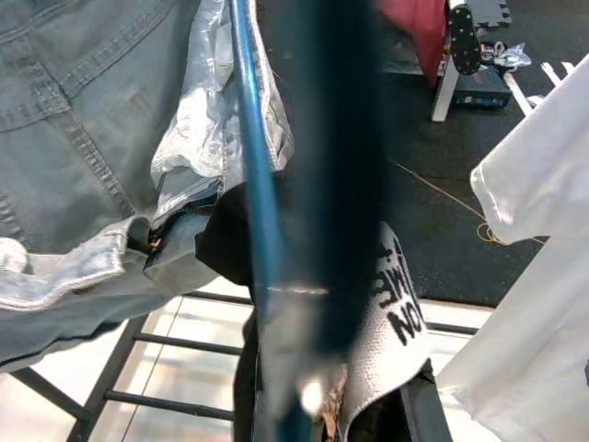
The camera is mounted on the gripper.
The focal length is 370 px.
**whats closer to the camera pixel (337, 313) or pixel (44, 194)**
pixel (337, 313)

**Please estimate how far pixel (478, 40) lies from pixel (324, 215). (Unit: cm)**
106.8

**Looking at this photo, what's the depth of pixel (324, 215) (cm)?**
8.7

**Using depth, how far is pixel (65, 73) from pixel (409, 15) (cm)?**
98.9

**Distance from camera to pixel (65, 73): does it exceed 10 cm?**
yes

